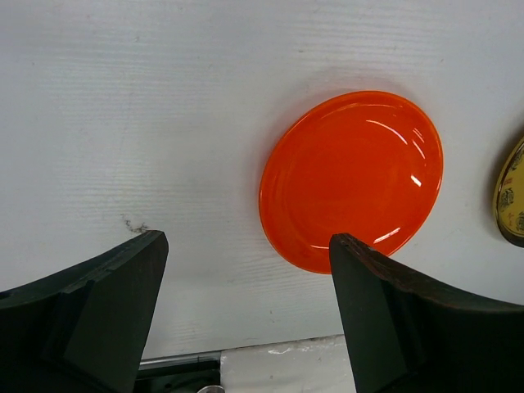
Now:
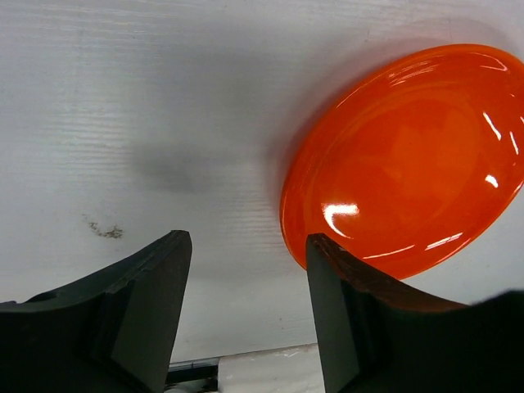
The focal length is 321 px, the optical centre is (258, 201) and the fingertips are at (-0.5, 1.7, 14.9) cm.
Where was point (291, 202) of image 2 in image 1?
[266, 205]
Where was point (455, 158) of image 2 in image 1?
[384, 165]
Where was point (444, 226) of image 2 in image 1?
[387, 222]
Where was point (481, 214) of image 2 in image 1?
[413, 209]
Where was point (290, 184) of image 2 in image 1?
[264, 189]
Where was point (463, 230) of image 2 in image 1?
[401, 225]
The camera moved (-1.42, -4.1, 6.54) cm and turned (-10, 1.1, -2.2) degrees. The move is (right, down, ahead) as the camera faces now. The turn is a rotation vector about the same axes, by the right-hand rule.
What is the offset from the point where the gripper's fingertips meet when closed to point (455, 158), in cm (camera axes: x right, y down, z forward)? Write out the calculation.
In image 1: (384, 165)
Lens distortion: small
With the camera's turn undone = (384, 165) rotated by (10, -1.1, 2.2) degrees = (384, 112)
Parallax in x = 384 - 455 = -71 px
Pixels from centre = 384 - 258 = 126 px
Depth = (focal length × move right - pixels from centre × move ahead) / parallax = (321 × (-1.42) - 126 × 6.54) / (-71) = (-455.82 - 824.04) / (-71) = -1279.86 / (-71) = 18.0 cm
Right of the camera ≈ 11.2 cm
Down from the camera ≈ -2.5 cm
From the fingertips = (right, down, depth) - fingertips = (11.2, -2.5, 18.0) - (-0.5, 1.7, 14.9) = (11.7, -4.2, 3.1) cm
Is that point where the fingertips would close? no
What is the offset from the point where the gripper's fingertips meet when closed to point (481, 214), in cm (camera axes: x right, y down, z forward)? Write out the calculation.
In image 1: (413, 209)
Lens distortion: small
With the camera's turn undone = (413, 209) rotated by (10, -1.1, 2.2) degrees = (408, 159)
Parallax in x = 408 - 481 = -73 px
Pixels from centre = 408 - 258 = 150 px
Depth = (focal length × move right - pixels from centre × move ahead) / parallax = (321 × (-1.42) - 150 × 6.54) / (-73) = (-455.82 - 981) / (-73) = -1436.82 / (-73) = 19.7 cm
Right of the camera = (x - centre x) × depth / focal length = (481 - 258) × 19.7 / 321 = 13.7 cm
Down from the camera = (y - centre y) × depth / focal length = (214 - 201) × 19.7 / 321 = 0.8 cm
From the fingertips = (right, down, depth) - fingertips = (13.7, 0.8, 19.7) - (-0.5, 1.7, 14.9) = (14.2, -0.9, 4.8) cm
Is that point where the fingertips would close? no
